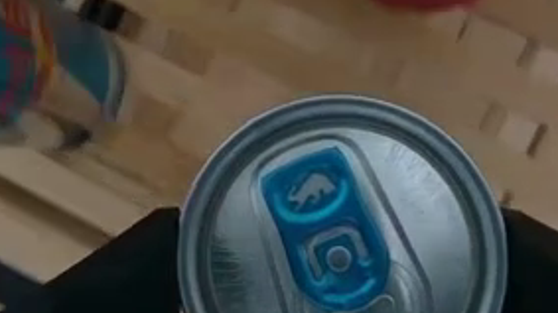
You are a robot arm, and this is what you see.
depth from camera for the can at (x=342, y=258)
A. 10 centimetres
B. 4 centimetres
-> A
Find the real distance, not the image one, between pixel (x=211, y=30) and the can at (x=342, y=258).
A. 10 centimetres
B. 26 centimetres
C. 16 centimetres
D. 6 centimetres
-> C
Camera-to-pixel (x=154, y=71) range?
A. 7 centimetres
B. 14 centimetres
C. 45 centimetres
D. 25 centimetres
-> D
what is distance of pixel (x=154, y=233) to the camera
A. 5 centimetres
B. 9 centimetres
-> B
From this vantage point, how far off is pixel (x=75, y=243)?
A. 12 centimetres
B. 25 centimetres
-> B
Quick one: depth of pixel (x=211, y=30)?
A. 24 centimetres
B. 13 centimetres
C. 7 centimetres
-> A
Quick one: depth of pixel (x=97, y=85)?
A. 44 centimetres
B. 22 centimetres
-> B
